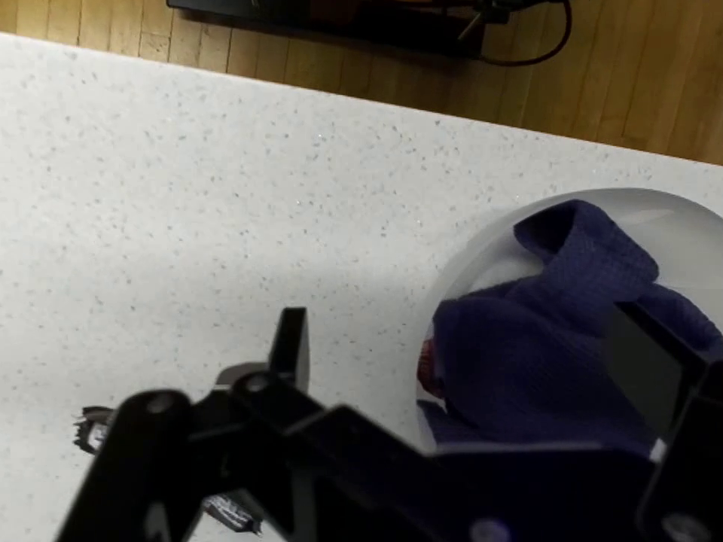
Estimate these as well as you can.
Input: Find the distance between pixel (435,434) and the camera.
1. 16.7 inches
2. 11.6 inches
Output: 2.
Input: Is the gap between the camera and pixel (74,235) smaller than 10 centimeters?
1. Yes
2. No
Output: 2.
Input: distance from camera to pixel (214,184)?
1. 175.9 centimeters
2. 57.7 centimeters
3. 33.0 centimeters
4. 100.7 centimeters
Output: 3.
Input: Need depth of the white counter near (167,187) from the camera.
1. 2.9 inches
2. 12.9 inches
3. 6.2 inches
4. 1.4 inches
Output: 2.
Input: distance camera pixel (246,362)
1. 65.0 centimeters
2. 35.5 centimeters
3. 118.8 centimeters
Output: 2.
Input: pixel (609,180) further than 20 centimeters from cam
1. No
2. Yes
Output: 2.
